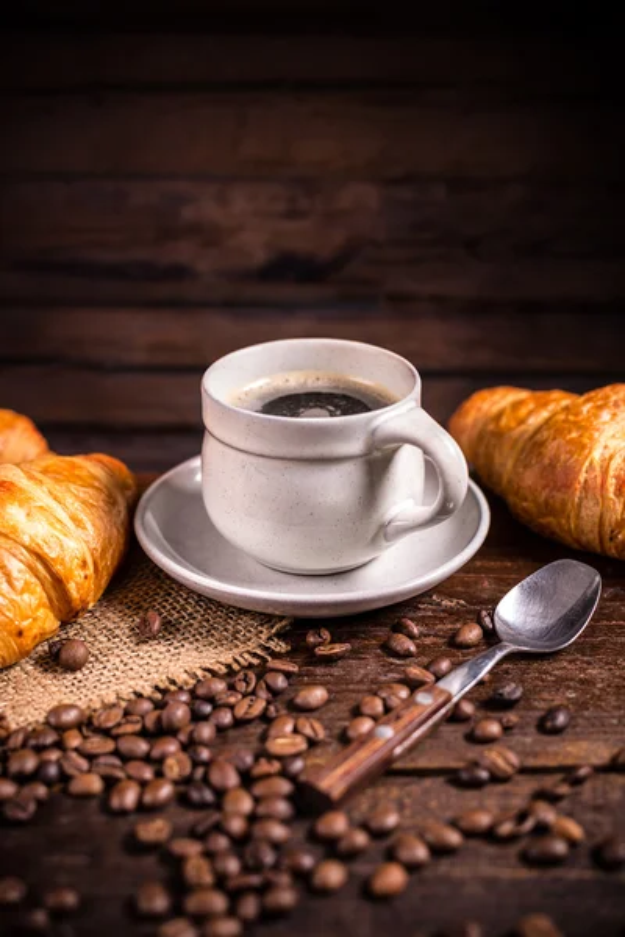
straight-line distance the cup rim at x=310, y=419 to the metal spoon at x=514, y=628 = 0.109 m
the spoon bowl at x=549, y=608 camera distance = 0.585 m
camera-to-cup rim at x=310, y=419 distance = 0.559 m
the metal spoon at x=514, y=628 distance from viewpoint = 0.576 m
